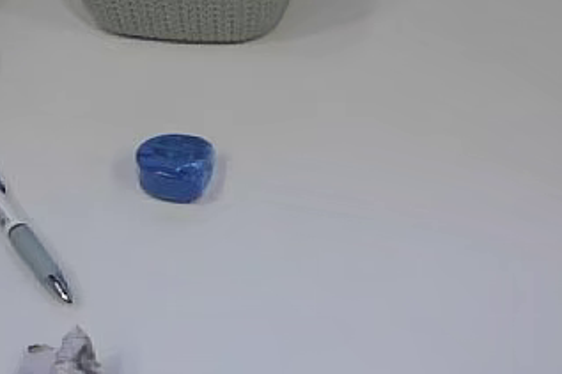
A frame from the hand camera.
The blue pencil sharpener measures 4cm across.
